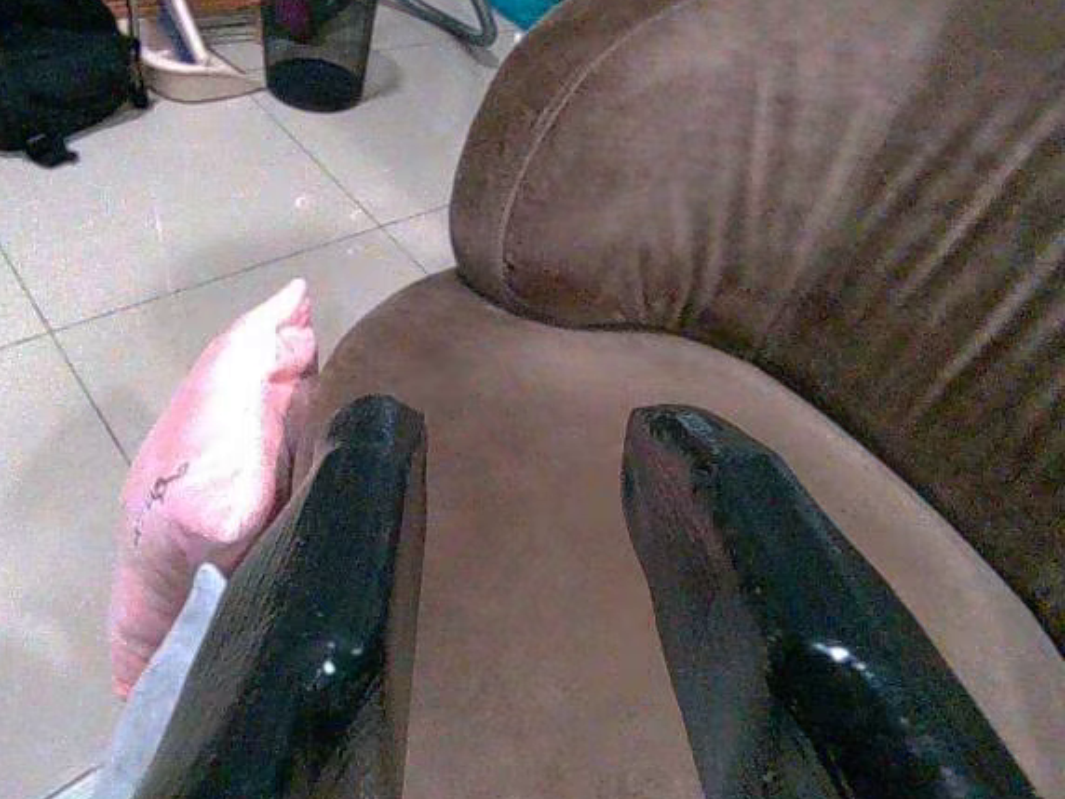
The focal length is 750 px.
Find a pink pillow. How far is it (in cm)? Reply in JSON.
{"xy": [211, 472], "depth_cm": 53.7}
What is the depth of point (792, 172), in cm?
60.1
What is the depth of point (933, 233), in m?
0.58
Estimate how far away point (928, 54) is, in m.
0.57
